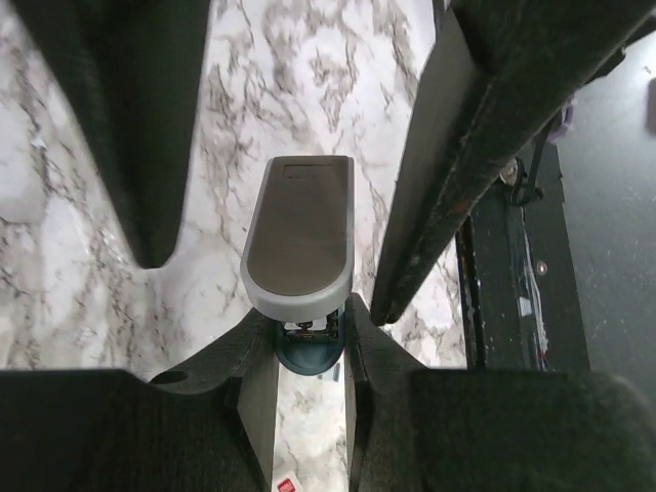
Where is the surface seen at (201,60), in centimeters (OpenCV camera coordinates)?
(-3.1, -4.5, 9.5)

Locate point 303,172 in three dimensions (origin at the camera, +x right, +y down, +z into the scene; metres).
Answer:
(-0.008, -0.023, 0.120)

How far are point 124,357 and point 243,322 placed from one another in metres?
0.167

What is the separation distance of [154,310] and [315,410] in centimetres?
12.6

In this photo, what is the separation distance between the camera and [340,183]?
4.57 inches

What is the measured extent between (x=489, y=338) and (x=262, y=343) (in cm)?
29.5

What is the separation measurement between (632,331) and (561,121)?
0.773 feet

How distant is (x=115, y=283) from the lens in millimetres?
245

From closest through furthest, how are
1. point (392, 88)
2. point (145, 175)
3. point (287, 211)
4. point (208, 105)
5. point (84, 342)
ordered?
point (145, 175) < point (287, 211) < point (84, 342) < point (208, 105) < point (392, 88)

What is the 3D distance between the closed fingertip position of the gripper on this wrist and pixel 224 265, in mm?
140

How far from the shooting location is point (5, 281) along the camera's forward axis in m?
0.224

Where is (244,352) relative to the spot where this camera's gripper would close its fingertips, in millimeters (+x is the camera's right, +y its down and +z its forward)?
(-13, 4, -59)

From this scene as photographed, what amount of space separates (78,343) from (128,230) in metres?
0.192

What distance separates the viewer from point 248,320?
0.372ft

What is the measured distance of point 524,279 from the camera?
373mm

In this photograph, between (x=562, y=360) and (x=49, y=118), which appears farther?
(x=562, y=360)

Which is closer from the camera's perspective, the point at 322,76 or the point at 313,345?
the point at 313,345

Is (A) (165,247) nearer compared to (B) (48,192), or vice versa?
(A) (165,247)

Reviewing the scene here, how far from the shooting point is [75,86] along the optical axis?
0.202ft

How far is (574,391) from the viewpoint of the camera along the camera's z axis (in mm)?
33

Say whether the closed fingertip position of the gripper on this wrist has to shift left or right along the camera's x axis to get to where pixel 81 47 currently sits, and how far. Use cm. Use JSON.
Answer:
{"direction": "left", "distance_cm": 2.9}

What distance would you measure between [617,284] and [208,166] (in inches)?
16.70

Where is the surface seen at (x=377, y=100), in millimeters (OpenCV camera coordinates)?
(41, -131, 351)

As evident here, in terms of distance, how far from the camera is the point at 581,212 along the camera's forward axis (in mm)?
422

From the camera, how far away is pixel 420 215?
7.0 centimetres

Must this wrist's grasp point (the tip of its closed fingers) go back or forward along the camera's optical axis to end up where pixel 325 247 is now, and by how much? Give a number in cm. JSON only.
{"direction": "back", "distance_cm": 5.2}

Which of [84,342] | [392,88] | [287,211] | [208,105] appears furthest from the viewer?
[392,88]
